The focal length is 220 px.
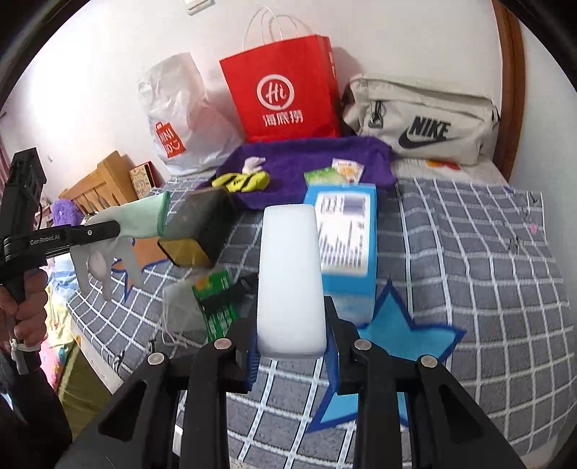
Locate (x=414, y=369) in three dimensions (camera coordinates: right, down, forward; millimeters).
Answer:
(45, 46, 64)

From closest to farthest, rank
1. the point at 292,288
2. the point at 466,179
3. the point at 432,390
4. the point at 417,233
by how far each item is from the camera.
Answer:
1. the point at 432,390
2. the point at 292,288
3. the point at 417,233
4. the point at 466,179

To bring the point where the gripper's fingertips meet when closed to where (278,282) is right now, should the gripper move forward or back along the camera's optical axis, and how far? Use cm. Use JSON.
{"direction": "back", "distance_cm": 2.6}

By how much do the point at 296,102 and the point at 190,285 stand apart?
41.2 centimetres

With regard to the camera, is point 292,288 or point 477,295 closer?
point 292,288

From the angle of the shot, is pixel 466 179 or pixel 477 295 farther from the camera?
pixel 466 179

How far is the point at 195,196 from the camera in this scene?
33.7 cm

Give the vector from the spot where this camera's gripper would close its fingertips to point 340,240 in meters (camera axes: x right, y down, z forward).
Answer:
(0.045, -0.041, 0.085)

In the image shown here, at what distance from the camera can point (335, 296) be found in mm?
183

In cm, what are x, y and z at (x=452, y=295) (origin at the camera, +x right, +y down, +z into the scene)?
(17.0, 5.3, 18.9)

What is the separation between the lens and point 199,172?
21.45 inches

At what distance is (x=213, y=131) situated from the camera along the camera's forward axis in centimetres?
46.6

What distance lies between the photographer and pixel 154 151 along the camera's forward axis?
0.730 metres

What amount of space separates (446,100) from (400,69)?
158mm

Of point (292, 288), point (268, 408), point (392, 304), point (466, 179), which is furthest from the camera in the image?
point (466, 179)

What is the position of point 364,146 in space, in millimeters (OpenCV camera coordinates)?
(146, -203, 408)

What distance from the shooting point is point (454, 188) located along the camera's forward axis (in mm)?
318

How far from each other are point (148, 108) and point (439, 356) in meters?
0.701

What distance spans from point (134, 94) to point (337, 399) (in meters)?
1.021

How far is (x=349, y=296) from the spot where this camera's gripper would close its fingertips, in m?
0.068

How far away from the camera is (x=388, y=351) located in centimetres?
18.0

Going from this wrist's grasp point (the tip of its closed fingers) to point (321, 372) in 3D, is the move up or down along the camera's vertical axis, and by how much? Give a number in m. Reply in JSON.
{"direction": "down", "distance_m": 0.083}

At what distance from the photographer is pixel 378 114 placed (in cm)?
37.6

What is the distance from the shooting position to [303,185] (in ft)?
1.264

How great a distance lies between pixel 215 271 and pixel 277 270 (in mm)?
217

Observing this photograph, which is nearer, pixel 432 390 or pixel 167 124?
pixel 432 390

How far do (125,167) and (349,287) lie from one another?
43.72 inches
